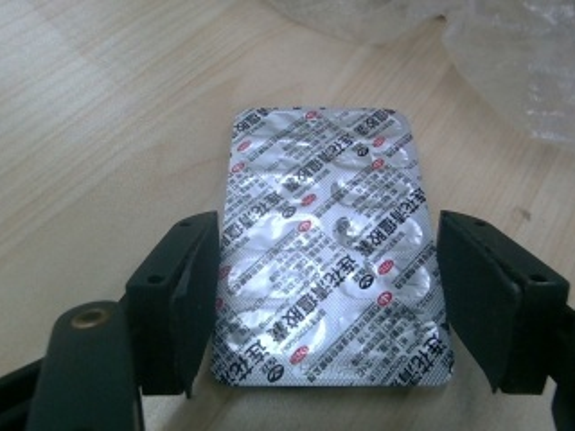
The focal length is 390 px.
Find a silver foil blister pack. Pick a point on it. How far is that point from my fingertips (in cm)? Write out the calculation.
Where the fingertips would meet: pixel (324, 241), depth ≈ 11.4 cm
Silver foil blister pack: pixel (331, 318), depth ≈ 9.4 cm
Forward = object depth - fingertip depth = 9.4 - 11.4 = -2.0 cm
Right of the fingertips ≈ 0.0 cm
Down from the fingertips ≈ 1.7 cm
Distance = √(forward² + right² + down²) = √((-2.0)² + 0.0² + 1.7²) = 2.6 cm
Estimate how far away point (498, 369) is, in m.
0.069
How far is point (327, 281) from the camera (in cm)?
9.9
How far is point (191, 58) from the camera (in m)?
0.155
